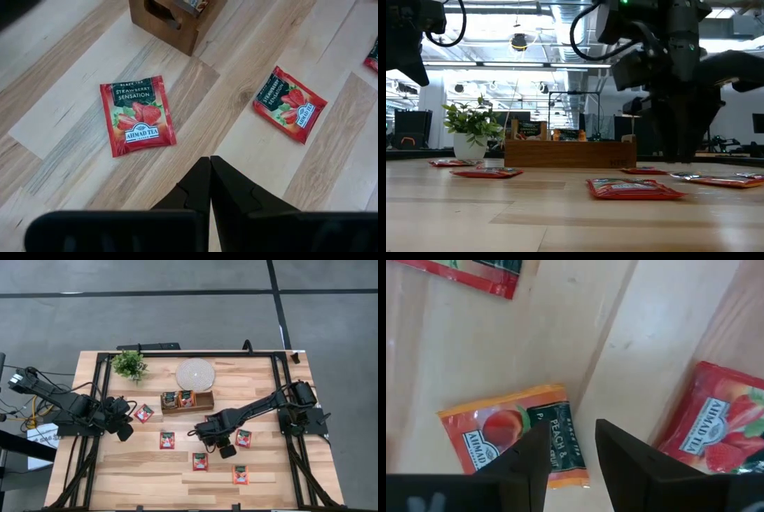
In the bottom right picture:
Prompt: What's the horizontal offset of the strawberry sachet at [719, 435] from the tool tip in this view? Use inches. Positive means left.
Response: -3.1

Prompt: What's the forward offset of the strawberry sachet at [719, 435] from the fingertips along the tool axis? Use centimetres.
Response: 0.6

